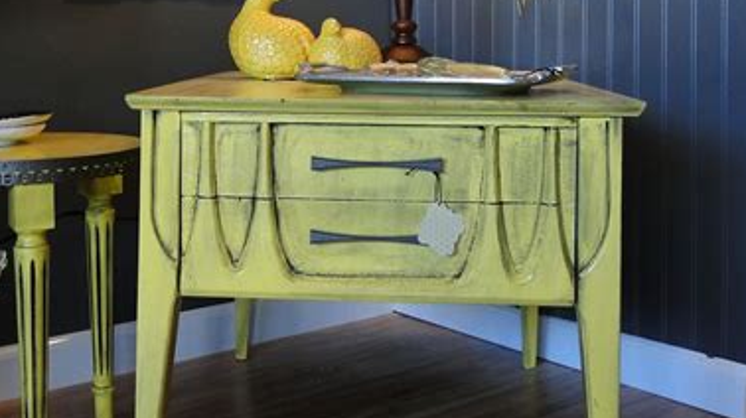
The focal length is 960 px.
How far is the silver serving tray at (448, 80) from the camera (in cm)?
140.4
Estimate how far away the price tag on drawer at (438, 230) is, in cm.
133.6
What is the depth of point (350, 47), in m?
1.72
